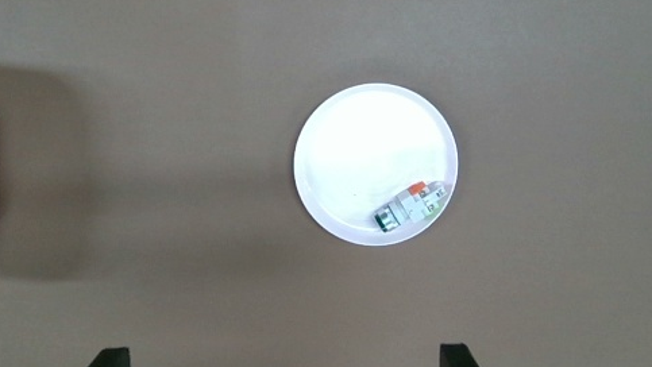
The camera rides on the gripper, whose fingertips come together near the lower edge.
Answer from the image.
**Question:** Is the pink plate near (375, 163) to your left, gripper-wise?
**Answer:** no

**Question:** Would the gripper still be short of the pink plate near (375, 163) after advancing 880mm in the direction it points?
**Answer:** no

